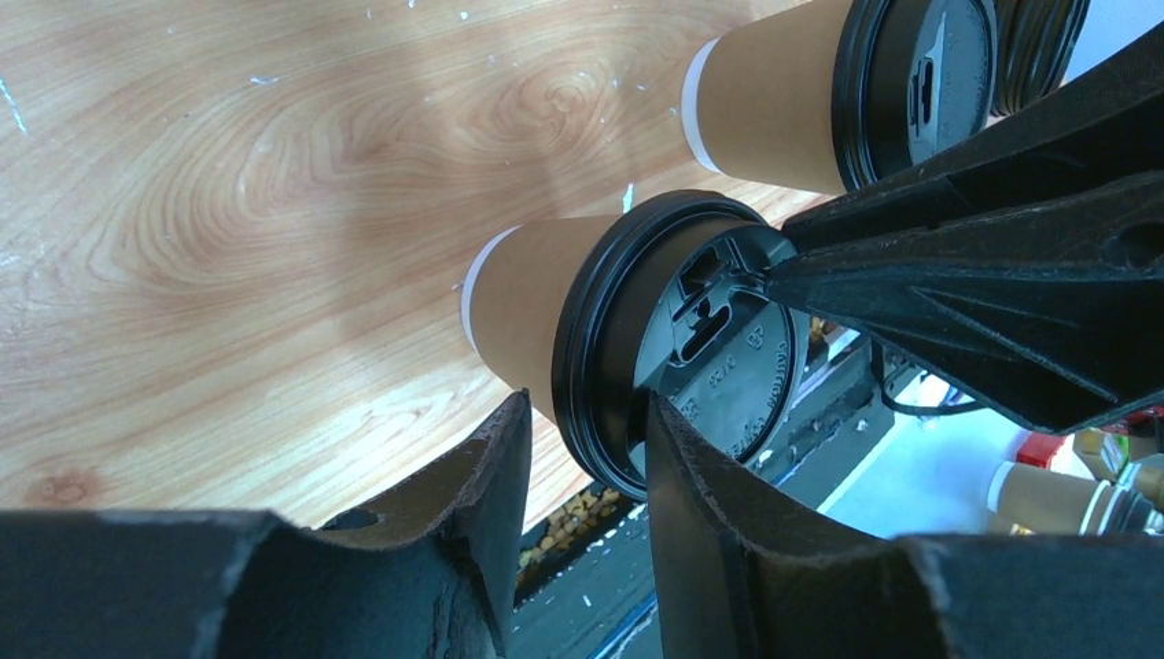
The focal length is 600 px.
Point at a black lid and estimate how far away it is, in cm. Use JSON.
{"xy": [673, 328], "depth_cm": 14.6}
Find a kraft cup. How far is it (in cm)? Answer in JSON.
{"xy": [523, 271], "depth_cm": 18.2}
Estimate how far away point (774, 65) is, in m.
0.218
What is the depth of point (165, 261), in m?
0.163
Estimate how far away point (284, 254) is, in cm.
18.1
